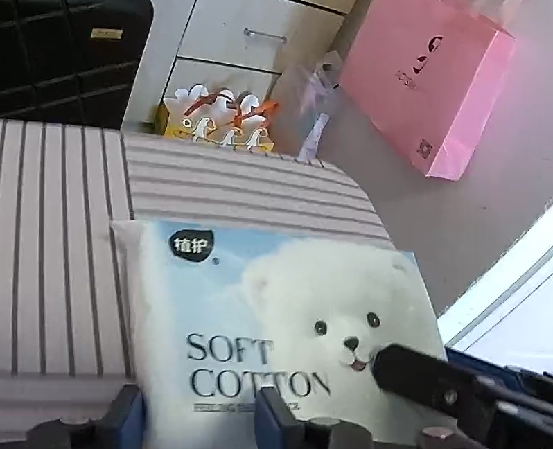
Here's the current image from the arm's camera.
1. Which is farther out, pixel (145, 118) or pixel (522, 260)?
pixel (145, 118)
2. What's the length of the vector from pixel (111, 214) to pixel (13, 275)?
5.5 centimeters
3. How far is pixel (145, 118) located from pixel (167, 210)?
95.0 centimeters
